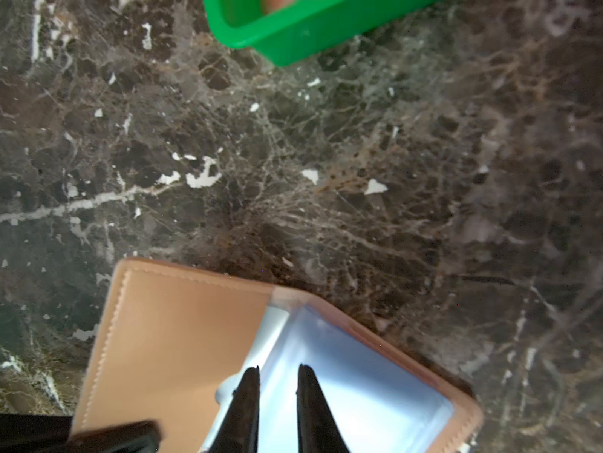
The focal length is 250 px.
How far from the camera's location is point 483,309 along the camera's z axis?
0.110 metres

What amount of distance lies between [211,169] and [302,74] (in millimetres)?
60

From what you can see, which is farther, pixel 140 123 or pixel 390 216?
pixel 140 123

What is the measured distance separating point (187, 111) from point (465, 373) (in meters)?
0.172

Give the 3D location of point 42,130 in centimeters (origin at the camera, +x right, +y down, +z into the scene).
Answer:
(-17.1, -5.9, 15.1)

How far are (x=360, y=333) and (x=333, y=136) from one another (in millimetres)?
84

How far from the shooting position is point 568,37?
0.097m

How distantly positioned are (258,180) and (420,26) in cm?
8.6

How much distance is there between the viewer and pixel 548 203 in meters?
0.103

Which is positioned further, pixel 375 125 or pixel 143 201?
pixel 143 201

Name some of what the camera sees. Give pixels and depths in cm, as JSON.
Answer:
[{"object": "green tray", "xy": [309, 35], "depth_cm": 9.3}]

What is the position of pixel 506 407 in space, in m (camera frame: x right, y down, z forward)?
(0.083, 0.069, 0.111)

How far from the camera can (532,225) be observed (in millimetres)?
104

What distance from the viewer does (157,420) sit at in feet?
0.348

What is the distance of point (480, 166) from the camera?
106 millimetres

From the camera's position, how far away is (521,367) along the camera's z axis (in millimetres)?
109

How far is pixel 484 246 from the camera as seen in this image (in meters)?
0.108

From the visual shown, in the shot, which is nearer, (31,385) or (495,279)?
(495,279)
